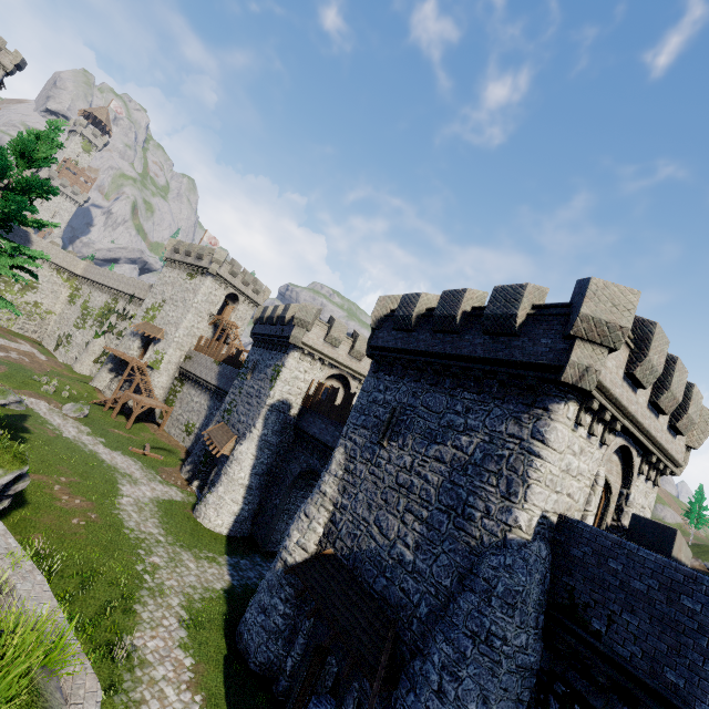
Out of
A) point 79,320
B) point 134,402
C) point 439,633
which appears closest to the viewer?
point 439,633

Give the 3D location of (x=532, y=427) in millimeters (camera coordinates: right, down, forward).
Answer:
(5392, 2200, 10750)

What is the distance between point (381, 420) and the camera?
16.0 m

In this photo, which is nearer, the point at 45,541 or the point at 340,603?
the point at 340,603

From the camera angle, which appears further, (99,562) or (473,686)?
(99,562)

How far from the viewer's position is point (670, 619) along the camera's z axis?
7750mm

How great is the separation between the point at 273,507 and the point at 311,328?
44.0 ft

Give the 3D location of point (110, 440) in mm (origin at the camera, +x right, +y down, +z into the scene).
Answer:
(-22330, 7848, 32406)

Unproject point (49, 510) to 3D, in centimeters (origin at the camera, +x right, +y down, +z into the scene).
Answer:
(-1590, 811, 1847)

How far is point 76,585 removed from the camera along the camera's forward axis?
1441 cm

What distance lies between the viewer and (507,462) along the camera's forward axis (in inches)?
427

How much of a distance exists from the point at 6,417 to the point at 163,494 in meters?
13.5

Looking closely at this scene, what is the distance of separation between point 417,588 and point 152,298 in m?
50.5

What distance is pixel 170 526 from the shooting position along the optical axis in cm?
2209

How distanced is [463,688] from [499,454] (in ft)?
19.4

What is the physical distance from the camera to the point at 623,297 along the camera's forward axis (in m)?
10.0

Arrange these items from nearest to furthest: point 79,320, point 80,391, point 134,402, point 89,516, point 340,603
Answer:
1. point 340,603
2. point 89,516
3. point 134,402
4. point 80,391
5. point 79,320

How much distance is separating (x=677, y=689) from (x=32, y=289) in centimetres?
8096

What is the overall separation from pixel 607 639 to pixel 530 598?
5.67ft

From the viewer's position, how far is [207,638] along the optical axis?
14.6m

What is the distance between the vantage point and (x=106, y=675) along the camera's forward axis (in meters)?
11.4

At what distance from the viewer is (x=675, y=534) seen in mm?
11492

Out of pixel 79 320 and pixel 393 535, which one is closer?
pixel 393 535
